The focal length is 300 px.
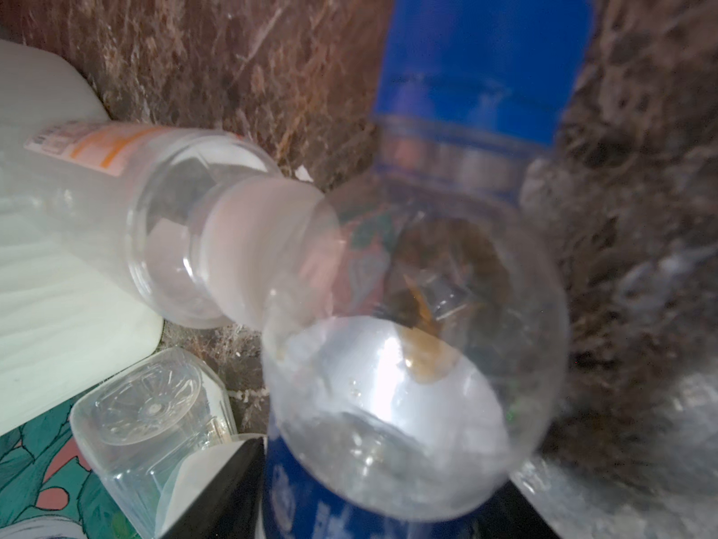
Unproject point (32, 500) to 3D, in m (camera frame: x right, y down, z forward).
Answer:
(-0.581, 0.382, 0.521)

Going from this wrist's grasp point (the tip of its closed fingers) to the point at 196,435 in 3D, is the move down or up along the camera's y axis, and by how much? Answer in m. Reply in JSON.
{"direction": "down", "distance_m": 0.022}

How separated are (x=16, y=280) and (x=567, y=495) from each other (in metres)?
0.237

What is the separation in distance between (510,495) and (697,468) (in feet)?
0.148

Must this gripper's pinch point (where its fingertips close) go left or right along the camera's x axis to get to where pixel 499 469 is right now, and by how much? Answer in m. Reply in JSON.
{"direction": "right", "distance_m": 0.030}

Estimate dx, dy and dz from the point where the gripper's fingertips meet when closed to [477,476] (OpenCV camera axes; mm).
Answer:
(25, -15, -34)

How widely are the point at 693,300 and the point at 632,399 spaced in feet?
0.084

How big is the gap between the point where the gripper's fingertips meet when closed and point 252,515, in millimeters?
32

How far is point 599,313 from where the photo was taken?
7.1 centimetres

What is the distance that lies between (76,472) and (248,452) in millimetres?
779

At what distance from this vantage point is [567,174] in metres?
0.068

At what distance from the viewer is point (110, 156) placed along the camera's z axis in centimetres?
8.5

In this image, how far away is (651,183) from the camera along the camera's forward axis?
0.201 ft

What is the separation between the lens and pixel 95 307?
0.173 meters

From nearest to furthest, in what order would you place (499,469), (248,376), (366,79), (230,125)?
(499,469) < (366,79) < (230,125) < (248,376)

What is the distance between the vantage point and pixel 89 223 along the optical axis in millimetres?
94

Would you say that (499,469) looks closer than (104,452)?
Yes

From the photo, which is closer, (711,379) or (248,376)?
(711,379)

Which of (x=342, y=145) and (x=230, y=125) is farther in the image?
(x=230, y=125)

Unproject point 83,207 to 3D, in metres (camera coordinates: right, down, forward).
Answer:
(-0.085, -0.018, 0.094)

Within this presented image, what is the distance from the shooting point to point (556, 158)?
0.069m

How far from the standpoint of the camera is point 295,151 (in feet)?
0.365

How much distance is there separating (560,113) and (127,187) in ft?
0.344

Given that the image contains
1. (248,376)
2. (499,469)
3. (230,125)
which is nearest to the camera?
(499,469)

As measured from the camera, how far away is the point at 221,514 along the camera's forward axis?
6.3 centimetres

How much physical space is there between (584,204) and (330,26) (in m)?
0.083

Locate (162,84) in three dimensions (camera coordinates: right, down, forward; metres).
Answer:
(-0.093, -0.082, 0.146)
